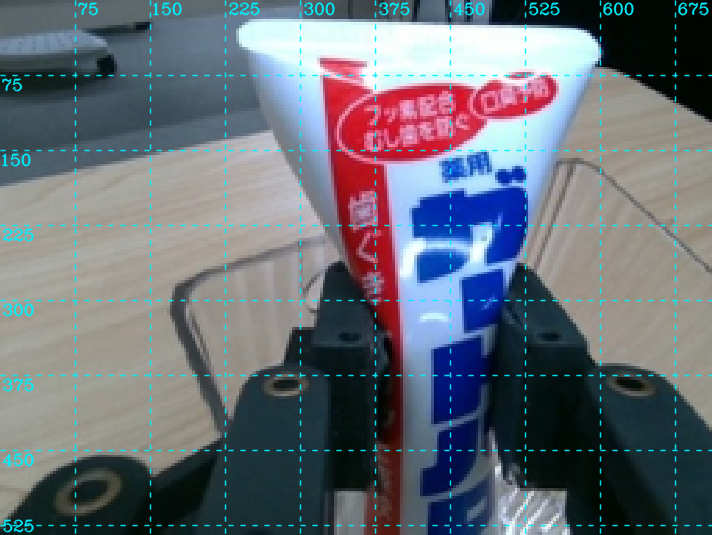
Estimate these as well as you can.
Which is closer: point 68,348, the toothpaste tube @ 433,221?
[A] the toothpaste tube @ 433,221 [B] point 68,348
[A]
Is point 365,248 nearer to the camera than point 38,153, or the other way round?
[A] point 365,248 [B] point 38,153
[A]
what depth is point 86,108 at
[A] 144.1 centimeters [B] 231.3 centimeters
[A]
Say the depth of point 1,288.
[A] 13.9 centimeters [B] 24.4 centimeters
[B]
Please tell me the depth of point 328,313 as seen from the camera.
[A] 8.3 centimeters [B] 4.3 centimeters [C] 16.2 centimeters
[A]
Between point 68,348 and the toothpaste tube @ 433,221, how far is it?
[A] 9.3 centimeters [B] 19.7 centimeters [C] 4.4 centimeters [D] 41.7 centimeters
[B]
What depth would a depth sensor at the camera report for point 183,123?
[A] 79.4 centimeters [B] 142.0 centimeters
[B]
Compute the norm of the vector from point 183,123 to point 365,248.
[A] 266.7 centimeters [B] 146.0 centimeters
[B]
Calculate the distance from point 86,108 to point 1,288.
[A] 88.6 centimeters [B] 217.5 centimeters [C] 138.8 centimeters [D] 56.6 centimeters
[C]
